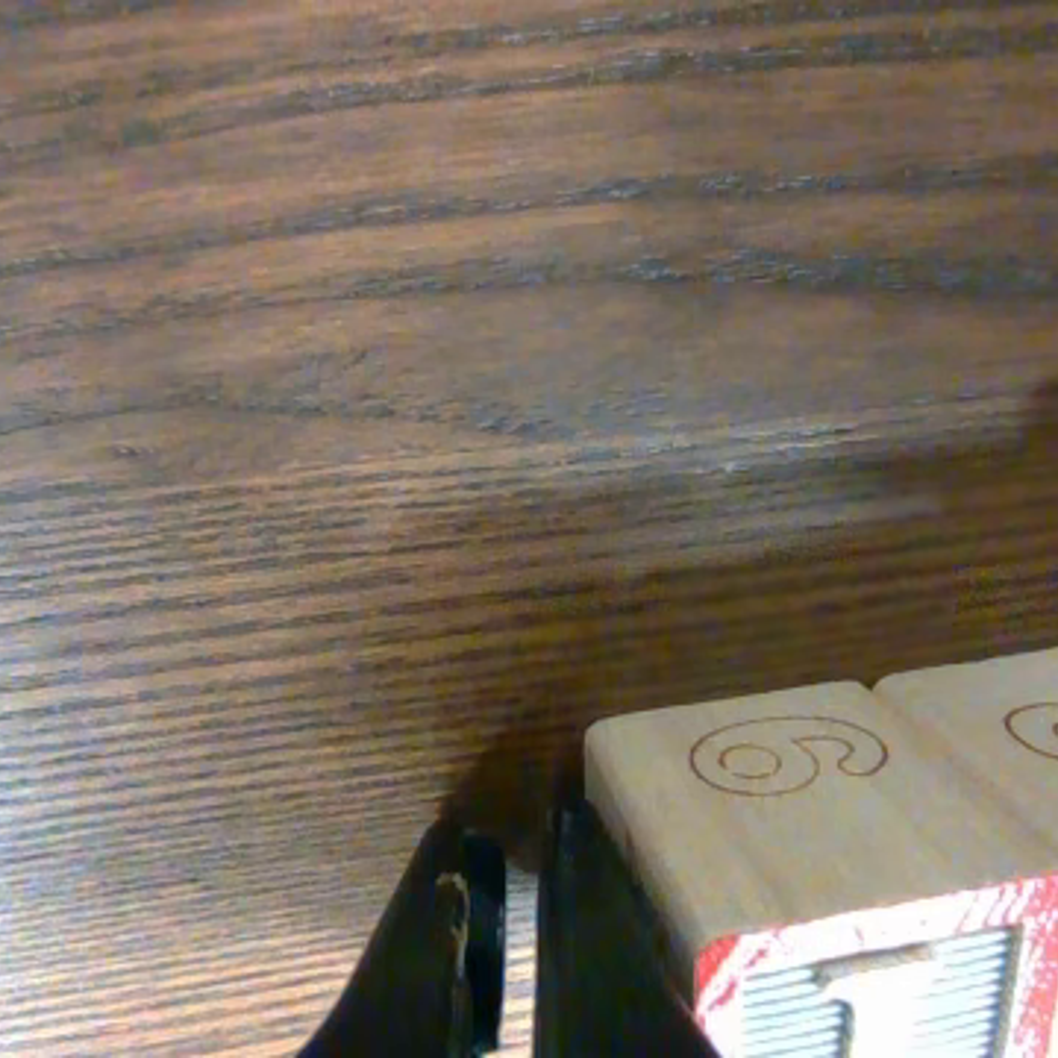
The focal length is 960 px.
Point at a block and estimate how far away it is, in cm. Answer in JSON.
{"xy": [856, 894], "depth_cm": 7.0}
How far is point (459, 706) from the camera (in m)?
0.092
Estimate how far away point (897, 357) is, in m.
0.087
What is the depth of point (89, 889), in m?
0.092
